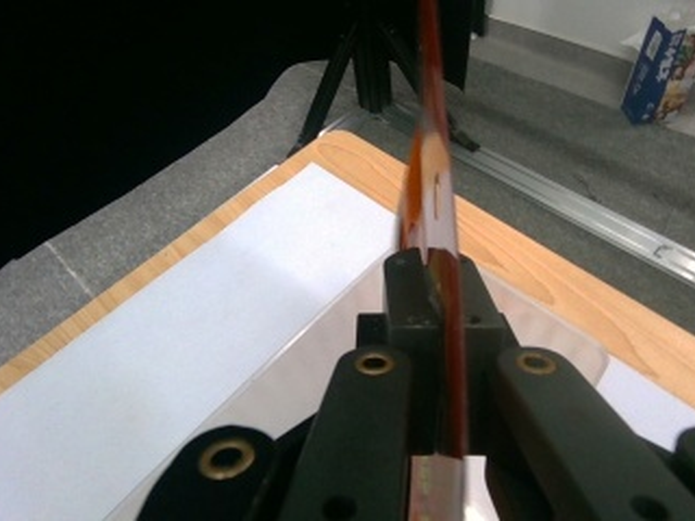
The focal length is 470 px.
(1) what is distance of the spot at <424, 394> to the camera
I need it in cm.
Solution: 8.1 cm.
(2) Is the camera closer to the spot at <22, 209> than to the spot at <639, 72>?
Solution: Yes.
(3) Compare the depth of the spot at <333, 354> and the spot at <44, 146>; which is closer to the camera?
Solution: The spot at <333, 354>.
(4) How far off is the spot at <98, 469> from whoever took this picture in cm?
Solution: 31.5 cm.
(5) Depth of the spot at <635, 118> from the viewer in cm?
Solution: 133.1 cm.
